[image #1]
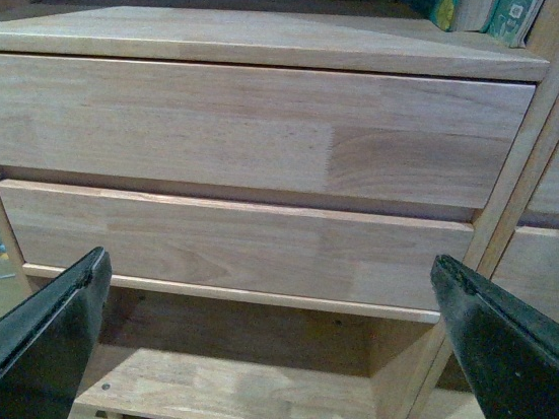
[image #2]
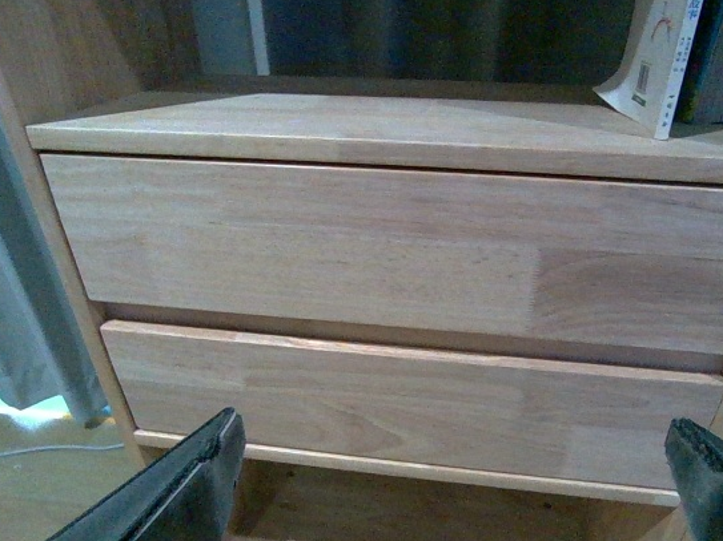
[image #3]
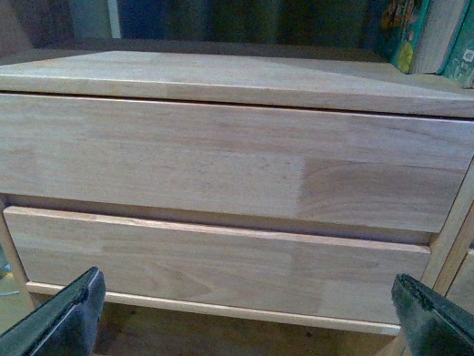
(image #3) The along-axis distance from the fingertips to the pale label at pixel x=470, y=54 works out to 32 centimeters.
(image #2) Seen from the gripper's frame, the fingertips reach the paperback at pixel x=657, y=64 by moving 17 centimeters to the right, 4 centimeters up and 35 centimeters forward.
